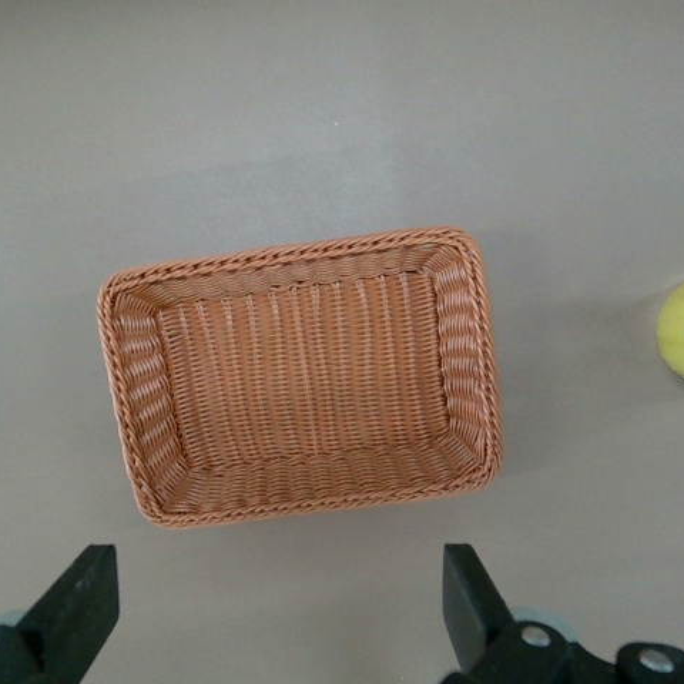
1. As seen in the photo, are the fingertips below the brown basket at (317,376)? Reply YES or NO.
YES.
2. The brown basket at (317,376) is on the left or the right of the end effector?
Right.
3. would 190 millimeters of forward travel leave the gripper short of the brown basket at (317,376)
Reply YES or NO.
YES.
